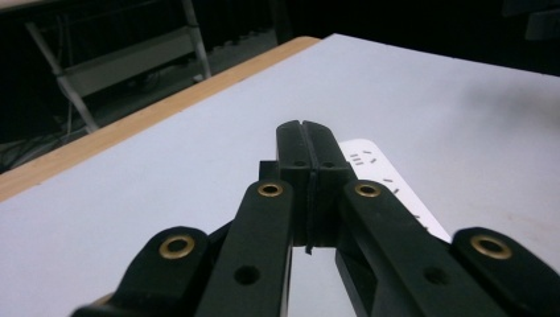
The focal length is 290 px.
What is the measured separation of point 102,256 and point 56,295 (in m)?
0.04

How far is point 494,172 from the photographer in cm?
29.2

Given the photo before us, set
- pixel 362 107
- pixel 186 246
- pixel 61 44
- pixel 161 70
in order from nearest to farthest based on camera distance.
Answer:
pixel 186 246
pixel 362 107
pixel 61 44
pixel 161 70

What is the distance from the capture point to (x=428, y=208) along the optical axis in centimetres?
26.7

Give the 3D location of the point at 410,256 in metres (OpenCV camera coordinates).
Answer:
(0.026, 0.019, 0.055)

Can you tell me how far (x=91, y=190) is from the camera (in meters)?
0.33

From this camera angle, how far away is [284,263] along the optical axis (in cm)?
5.4

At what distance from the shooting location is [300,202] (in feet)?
0.28

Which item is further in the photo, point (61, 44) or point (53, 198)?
point (61, 44)

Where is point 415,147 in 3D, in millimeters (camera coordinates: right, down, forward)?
(160, -12, 333)

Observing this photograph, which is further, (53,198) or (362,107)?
(362,107)

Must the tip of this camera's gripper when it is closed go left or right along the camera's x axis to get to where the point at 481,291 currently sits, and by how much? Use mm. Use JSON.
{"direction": "right", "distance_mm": 24}

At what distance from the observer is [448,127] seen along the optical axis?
35.5 cm

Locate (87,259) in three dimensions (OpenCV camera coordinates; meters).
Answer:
(-0.175, 0.093, 0.259)

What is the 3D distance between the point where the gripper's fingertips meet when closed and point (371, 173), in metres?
0.17

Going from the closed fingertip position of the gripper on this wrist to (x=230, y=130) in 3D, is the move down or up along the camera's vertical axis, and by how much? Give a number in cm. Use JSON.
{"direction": "up", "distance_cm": 4.5}

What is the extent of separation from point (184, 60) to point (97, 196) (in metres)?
2.10

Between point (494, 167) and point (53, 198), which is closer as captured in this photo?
point (494, 167)

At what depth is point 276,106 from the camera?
42.9 centimetres

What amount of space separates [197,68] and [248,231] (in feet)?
7.47

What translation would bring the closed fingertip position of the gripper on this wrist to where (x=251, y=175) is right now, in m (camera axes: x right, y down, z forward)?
(-0.041, 0.013, 0.211)

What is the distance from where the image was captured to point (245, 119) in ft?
1.35

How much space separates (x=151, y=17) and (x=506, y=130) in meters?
2.11

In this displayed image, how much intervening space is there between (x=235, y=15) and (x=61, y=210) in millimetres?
2396

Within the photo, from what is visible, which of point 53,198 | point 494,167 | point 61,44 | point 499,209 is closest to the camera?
point 499,209

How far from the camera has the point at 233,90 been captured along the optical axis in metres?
0.48

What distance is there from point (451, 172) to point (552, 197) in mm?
84
